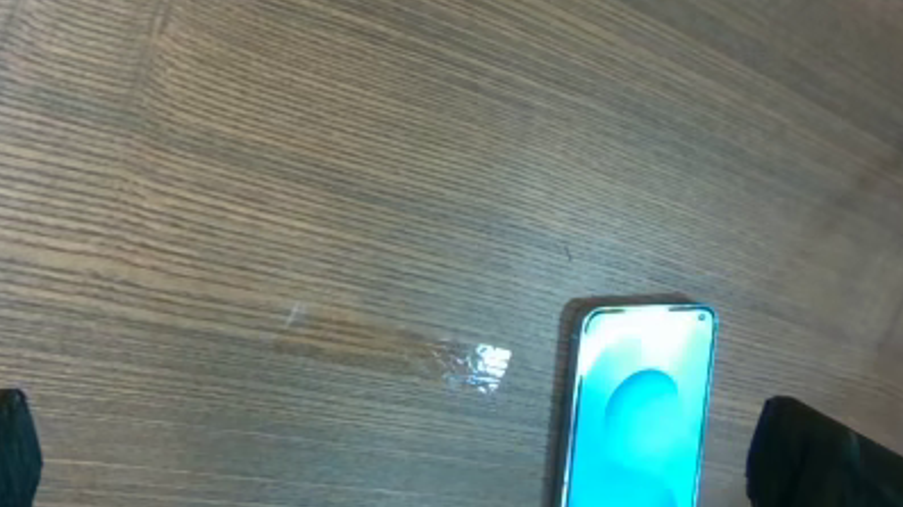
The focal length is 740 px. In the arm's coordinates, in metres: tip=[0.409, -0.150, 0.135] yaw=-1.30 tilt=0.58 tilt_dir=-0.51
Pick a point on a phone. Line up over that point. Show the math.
Phone: pixel (640, 373)
Spot straight below the gripper: (203, 253)
Error right in the image ~ 0.170 m
Error up in the image ~ -0.059 m
Image right, in the arm's axes = (cos(yaw), sin(yaw)) = (cos(-1.30), sin(-1.30)) = (0.267, -0.964)
Image up, in the arm's axes = (-sin(yaw), cos(yaw)) = (0.964, 0.267)
Move = error right * image right + error up * image up = 0.170 * (0.267, -0.964) + (-0.059) * (0.964, 0.267) = (-0.011, -0.180) m
Target = tip + move = (0.409, -0.150) + (-0.011, -0.180) = (0.398, -0.330) m
Length of the move = sqrt((-0.011)**2 + (-0.180)**2) = 0.180 m
Already lined up (within 0.02 m)? 0.180 >= 0.02, so no
